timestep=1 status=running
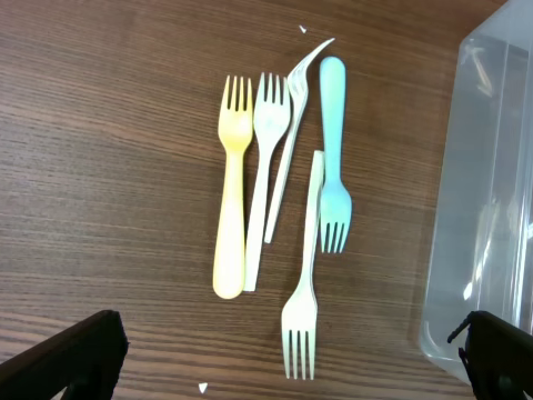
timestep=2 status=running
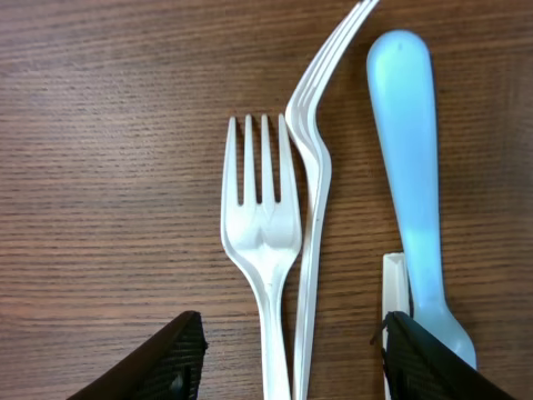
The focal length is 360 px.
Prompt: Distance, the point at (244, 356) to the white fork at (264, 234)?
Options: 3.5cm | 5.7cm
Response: 5.7cm

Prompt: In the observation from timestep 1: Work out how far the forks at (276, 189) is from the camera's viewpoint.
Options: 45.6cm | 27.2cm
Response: 27.2cm

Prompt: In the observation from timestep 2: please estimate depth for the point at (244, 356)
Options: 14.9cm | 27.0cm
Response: 14.9cm

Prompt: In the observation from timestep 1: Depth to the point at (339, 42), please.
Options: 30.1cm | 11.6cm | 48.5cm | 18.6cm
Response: 30.1cm

